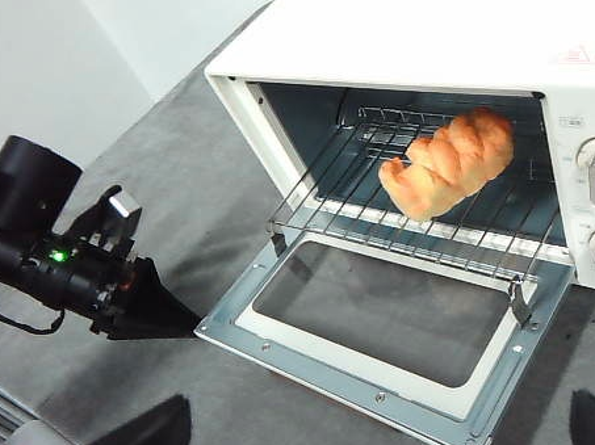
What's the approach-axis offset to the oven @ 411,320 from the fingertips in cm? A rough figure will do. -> about 35 cm
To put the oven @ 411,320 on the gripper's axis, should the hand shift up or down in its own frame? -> down
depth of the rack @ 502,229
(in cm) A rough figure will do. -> about 51 cm
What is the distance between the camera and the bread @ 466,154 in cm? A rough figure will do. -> about 44 cm
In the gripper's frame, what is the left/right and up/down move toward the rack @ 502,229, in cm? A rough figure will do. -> 10 cm to the right and 8 cm down
